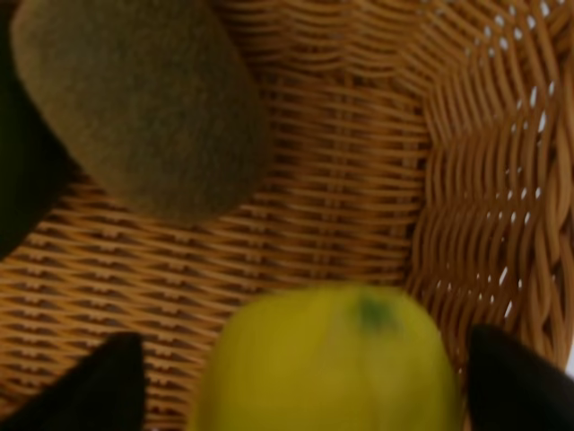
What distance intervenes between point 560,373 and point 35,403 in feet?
0.289

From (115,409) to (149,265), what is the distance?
0.319 feet

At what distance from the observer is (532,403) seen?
101 mm

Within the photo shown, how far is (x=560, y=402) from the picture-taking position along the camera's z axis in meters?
0.093

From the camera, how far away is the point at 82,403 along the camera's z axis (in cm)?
10.0

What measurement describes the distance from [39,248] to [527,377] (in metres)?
0.173

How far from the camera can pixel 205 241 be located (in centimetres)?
20.5

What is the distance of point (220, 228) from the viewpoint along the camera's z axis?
0.671 feet

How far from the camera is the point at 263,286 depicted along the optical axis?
208 mm

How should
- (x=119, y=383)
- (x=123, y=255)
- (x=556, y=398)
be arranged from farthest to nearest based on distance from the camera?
(x=123, y=255) > (x=119, y=383) > (x=556, y=398)

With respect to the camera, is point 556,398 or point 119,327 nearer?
point 556,398

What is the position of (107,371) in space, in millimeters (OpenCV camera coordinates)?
(-36, 31, 110)

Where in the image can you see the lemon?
(326, 358)

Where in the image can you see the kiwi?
(143, 109)

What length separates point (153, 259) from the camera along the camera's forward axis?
206 millimetres

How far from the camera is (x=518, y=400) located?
0.108m

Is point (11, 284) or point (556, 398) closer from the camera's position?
point (556, 398)

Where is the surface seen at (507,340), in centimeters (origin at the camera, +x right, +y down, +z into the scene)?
(4.5, 2.6, 11.4)

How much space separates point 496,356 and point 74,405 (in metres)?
0.082
